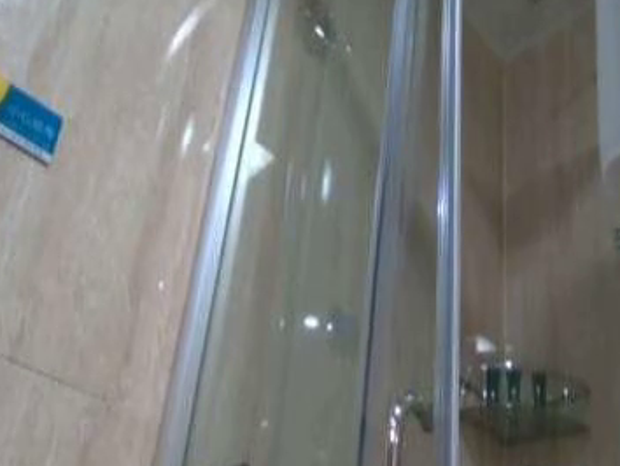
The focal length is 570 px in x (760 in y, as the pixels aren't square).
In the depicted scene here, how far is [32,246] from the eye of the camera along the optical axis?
77.2 cm

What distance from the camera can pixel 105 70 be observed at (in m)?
0.908

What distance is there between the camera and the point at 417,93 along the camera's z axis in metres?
0.667

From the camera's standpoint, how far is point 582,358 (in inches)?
49.42

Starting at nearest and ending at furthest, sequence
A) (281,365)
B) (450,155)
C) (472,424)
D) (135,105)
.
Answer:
(450,155) → (281,365) → (135,105) → (472,424)

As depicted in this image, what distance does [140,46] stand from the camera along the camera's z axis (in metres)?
0.959

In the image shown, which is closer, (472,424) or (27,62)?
(27,62)

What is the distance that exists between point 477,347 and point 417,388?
35.85 inches

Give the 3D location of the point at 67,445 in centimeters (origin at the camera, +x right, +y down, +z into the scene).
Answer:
(-30.4, 20.1, 73.2)

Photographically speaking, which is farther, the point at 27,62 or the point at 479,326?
the point at 479,326

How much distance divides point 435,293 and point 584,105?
44.21 inches

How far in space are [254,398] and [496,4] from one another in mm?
1179

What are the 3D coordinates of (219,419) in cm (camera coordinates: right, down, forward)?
(-12.6, 19.6, 80.3)

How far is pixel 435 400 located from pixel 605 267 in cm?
95.3

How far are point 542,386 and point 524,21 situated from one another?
80.5 centimetres

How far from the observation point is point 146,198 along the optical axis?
35.28 inches

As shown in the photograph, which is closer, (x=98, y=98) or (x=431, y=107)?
(x=431, y=107)

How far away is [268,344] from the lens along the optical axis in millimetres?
840

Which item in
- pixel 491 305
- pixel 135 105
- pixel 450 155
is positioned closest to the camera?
pixel 450 155

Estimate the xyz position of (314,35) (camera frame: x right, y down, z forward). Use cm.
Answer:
(1.1, -29.4, 117.3)

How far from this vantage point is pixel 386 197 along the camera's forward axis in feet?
2.006

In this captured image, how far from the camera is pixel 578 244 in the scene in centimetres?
135.3

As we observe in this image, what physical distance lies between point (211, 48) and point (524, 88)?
102.0 centimetres
